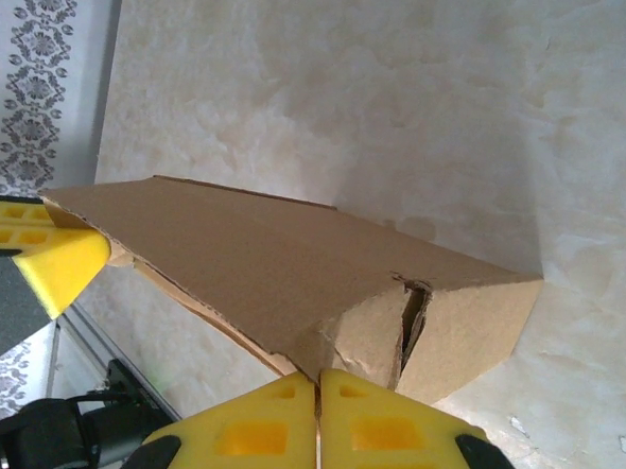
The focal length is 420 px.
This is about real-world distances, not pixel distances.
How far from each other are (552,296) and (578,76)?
0.118 metres

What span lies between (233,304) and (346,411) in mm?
36

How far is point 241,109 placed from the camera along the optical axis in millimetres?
400

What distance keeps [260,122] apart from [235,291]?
0.305m

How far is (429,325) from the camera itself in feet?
0.422

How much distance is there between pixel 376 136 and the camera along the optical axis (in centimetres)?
30.1

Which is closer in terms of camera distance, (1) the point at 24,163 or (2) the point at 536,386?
(2) the point at 536,386

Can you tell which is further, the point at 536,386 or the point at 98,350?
the point at 98,350

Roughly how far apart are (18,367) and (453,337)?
2.575 feet

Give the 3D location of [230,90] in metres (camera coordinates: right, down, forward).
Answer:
(-0.081, -0.142, 0.411)

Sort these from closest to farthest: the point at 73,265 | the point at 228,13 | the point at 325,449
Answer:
the point at 325,449 → the point at 73,265 → the point at 228,13

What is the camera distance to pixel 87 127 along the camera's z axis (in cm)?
64.8

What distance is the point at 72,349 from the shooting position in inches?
26.17

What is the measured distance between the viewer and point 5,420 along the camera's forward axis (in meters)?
0.401

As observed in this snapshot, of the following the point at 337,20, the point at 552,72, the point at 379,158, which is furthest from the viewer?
the point at 337,20

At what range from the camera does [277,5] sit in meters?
0.369

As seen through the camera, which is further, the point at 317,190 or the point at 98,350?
the point at 98,350

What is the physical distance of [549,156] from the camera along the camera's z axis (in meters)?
0.227

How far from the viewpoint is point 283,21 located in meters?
0.363

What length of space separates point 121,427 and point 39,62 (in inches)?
19.66

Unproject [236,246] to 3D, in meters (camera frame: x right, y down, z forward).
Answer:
(-0.024, 0.004, 0.128)

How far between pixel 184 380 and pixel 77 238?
12.50 inches

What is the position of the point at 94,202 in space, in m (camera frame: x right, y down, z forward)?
(-0.089, -0.013, 0.169)
